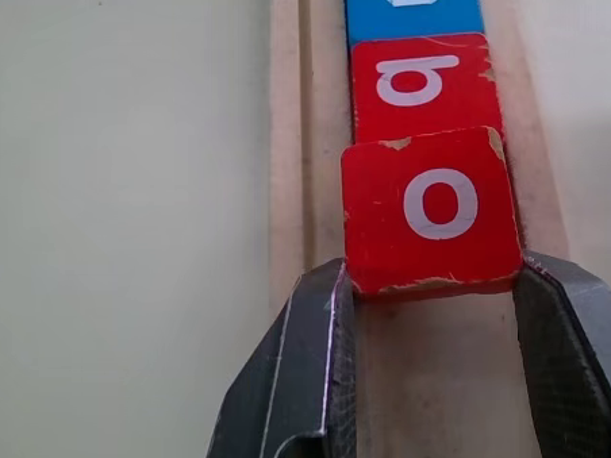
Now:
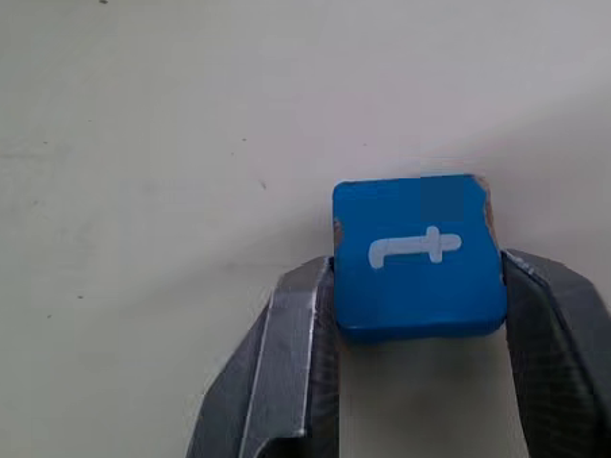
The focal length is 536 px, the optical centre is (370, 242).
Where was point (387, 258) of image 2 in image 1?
moved
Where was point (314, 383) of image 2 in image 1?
on the gripper
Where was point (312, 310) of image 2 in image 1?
on the gripper
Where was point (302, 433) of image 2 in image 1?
on the gripper
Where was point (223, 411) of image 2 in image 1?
on the gripper
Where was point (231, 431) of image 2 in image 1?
on the gripper
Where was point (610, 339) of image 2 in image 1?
on the gripper
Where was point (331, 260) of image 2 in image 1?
on the gripper
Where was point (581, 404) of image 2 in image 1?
on the gripper
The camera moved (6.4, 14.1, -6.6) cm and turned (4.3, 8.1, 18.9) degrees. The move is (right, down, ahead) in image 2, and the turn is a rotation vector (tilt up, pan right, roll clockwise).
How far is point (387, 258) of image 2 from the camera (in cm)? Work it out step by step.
Match in image 1: it moved, so can't triangulate
Estimated depth ≈ 9.7 cm
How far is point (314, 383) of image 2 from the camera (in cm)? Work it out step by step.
Match in image 1: it moves with the camera, so can't triangulate
Estimated depth ≈ 6.6 cm
